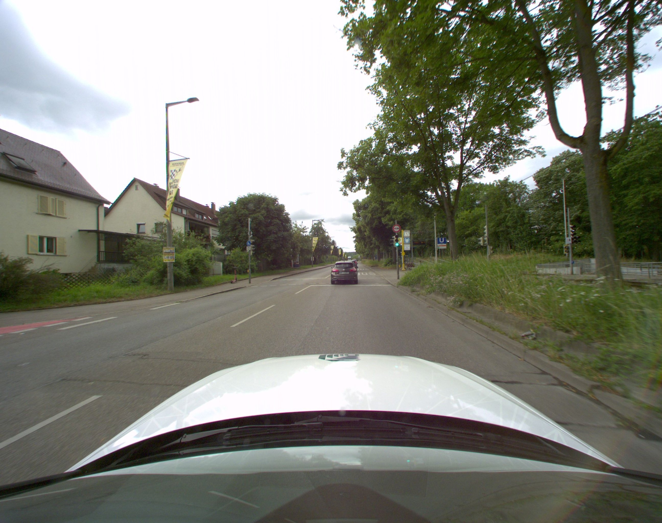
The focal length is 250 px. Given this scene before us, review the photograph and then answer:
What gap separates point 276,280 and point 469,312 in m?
18.8

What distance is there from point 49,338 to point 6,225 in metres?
18.2

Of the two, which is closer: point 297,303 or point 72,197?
point 297,303

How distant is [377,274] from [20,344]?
23158 millimetres

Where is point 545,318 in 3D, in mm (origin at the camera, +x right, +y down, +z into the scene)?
(3422, 937, 4030)

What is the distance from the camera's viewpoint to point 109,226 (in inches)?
1217

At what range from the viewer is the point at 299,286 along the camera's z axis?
592 inches

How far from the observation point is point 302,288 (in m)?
14.2

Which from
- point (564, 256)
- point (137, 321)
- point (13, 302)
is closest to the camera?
point (137, 321)

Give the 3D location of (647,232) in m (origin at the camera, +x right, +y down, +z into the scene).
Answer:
(23.86, -2.08, 18.94)

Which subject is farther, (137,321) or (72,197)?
(72,197)

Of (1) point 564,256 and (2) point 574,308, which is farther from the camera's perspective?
(1) point 564,256

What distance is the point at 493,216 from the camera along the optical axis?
1436 inches

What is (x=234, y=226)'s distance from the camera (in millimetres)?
29029

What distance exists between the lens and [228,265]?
85.2 ft

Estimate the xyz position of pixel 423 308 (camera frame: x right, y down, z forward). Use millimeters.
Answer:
(2697, 1475, 7622)

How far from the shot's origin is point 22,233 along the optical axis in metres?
16.7

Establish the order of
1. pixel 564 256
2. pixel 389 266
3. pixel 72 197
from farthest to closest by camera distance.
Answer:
pixel 389 266 > pixel 564 256 > pixel 72 197

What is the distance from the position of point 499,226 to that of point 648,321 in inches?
1415

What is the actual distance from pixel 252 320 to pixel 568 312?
6.45m

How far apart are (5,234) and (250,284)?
603 inches

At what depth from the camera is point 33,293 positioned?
971 cm

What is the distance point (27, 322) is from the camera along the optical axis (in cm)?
765
